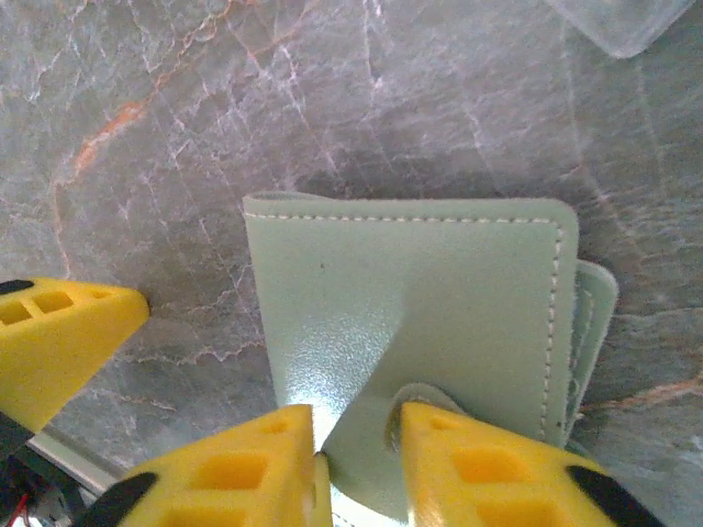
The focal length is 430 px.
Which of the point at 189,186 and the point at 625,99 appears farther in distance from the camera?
the point at 189,186

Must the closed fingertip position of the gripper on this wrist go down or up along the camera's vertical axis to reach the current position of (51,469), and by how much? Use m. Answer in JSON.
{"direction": "down", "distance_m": 0.122}

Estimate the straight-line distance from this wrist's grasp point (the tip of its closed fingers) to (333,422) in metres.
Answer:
0.02

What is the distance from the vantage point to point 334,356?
10.0cm

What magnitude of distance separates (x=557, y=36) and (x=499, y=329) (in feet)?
0.17

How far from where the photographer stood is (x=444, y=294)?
0.261 feet

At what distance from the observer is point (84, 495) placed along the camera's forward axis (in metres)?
0.31

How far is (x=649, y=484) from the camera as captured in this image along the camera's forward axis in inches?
3.48

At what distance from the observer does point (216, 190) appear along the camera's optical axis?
124 mm

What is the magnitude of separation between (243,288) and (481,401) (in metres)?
0.08

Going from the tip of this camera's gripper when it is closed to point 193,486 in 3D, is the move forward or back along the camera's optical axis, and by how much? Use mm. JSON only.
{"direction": "back", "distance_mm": 29}

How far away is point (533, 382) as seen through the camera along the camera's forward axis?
0.08 m

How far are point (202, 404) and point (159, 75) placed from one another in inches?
4.85

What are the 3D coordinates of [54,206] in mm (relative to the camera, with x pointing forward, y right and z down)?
(180, -127, -22)

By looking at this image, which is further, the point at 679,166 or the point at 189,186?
the point at 189,186

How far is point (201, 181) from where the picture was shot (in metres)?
0.13

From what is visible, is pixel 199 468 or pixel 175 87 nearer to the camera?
pixel 199 468

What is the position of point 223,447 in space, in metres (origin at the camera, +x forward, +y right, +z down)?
(0.071, -0.022, 0.031)

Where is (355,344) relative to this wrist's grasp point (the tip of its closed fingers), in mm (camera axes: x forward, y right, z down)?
(2, 0, -16)

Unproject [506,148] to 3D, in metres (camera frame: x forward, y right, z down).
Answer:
(0.080, 0.028, -0.021)

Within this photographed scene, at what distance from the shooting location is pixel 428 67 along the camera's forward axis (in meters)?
0.08

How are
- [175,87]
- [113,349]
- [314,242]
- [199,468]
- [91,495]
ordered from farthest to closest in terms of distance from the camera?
[91,495] → [113,349] → [175,87] → [314,242] → [199,468]

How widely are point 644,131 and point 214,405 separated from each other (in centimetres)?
16.3

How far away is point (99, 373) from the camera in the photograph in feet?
0.71

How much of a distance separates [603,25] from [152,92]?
0.376 ft

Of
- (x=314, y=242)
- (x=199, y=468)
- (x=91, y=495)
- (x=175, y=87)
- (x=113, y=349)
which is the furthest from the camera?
(x=91, y=495)

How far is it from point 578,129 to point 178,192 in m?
0.11
